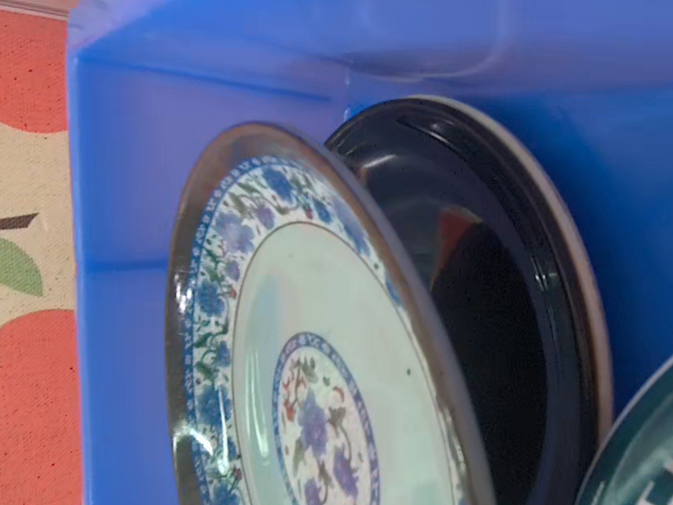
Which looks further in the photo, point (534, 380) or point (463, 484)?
point (534, 380)

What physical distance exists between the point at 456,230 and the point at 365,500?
6.6cm

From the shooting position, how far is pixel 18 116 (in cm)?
59.1

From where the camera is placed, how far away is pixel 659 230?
0.376 ft

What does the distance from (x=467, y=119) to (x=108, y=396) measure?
0.155m

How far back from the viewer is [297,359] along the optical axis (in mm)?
158

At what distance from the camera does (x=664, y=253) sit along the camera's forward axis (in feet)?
0.374

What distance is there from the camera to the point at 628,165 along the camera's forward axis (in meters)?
0.121

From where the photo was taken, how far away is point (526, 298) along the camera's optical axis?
12.5 cm

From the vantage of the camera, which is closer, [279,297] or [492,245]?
[492,245]

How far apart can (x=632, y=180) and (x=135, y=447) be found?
19.1 centimetres

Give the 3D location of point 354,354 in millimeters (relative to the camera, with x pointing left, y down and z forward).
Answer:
(-6, 22, 133)

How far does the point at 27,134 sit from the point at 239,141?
51.4 centimetres

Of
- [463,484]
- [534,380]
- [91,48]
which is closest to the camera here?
[463,484]

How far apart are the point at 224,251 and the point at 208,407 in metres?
0.053

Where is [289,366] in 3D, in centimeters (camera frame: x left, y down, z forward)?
(1.0, 2.9, 16.2)

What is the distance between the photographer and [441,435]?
0.082 metres

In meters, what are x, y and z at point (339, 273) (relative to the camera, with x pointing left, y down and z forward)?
(-0.002, 0.004, 0.132)

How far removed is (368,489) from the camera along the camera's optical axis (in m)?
0.134

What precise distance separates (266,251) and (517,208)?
0.070 m

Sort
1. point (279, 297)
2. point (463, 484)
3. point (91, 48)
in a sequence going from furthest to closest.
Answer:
point (91, 48)
point (279, 297)
point (463, 484)

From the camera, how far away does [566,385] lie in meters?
0.115
